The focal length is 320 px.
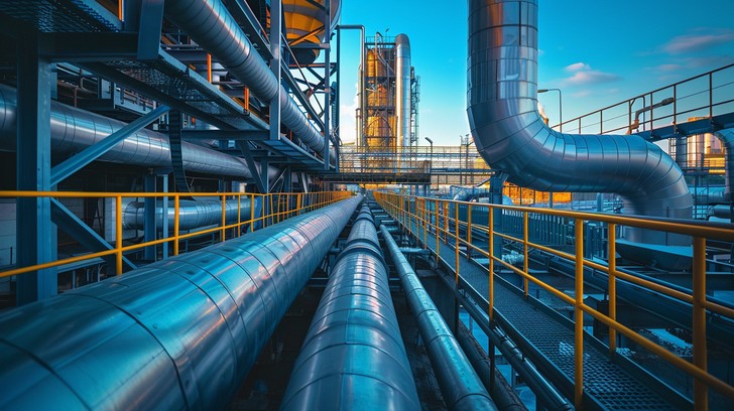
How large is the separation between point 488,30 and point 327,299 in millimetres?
7005

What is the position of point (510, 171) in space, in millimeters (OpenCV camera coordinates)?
(3468, -815, 7738)

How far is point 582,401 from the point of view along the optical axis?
1774 mm

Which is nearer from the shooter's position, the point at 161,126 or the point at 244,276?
the point at 244,276

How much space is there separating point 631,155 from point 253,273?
8.31 meters

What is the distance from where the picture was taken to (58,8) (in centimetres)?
256

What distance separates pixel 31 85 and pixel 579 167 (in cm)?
896

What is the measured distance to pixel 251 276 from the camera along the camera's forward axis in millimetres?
2391

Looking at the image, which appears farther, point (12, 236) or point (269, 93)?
point (12, 236)

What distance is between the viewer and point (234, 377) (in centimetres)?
187

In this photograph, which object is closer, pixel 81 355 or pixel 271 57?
pixel 81 355

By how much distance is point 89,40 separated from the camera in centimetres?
310

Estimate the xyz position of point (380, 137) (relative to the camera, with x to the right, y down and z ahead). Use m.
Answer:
(1.03, -5.13, 24.17)

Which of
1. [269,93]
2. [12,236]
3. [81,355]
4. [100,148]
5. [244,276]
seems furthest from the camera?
[12,236]

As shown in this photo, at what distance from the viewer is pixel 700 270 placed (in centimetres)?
126

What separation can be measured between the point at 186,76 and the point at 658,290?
451cm

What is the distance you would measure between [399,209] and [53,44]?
989 centimetres

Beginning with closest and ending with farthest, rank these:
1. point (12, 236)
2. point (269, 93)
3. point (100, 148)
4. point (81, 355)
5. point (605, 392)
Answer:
point (81, 355) < point (605, 392) < point (100, 148) < point (269, 93) < point (12, 236)

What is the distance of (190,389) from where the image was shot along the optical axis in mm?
1448

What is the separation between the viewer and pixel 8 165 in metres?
6.88

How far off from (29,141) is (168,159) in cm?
419

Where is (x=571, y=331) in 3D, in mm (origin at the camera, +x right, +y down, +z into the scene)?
(1607, 996, 2523)

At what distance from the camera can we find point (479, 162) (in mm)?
20328
